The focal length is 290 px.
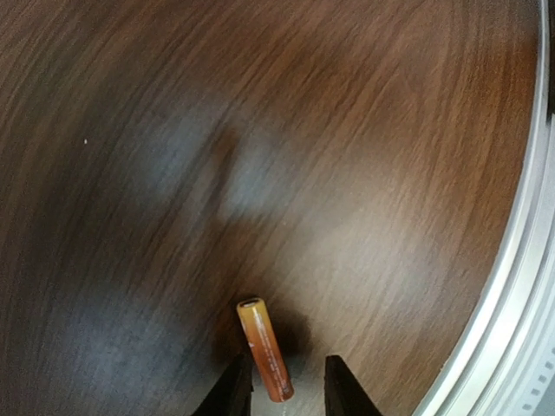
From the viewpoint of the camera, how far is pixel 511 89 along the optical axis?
0.13 meters

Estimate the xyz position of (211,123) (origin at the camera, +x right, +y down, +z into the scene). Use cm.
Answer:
(-2.8, -3.5, 10.5)

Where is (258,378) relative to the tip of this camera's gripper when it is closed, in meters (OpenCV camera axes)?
(-0.012, 0.013, 0.013)

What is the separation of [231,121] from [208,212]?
1.40 inches

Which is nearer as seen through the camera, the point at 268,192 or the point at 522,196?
the point at 268,192

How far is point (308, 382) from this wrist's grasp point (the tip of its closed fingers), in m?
0.03

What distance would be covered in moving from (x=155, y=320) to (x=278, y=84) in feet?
0.34

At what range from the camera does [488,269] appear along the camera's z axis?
124 mm

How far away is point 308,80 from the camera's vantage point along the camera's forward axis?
111 mm

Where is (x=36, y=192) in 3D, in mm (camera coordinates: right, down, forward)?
(-106, -10, 93)

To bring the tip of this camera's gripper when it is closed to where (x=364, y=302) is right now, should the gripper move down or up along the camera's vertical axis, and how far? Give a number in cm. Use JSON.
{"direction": "up", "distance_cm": 1.8}

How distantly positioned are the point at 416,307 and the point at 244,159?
9.6 cm

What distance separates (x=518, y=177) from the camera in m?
0.13

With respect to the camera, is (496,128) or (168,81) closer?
(168,81)

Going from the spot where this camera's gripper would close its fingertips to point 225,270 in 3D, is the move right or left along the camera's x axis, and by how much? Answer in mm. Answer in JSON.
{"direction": "left", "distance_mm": 23}

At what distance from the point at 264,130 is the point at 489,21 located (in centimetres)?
17.5

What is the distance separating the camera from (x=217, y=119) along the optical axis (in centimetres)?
10.5

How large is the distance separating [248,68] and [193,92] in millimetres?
24

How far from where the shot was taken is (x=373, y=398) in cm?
11.4

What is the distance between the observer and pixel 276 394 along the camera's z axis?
0.10 meters

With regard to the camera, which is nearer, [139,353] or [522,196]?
[139,353]

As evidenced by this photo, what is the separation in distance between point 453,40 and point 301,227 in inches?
5.36

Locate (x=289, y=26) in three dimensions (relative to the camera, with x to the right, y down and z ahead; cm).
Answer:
(0.2, -8.4, 11.0)

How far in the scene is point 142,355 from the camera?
99mm

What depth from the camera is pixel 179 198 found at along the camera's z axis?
103 millimetres
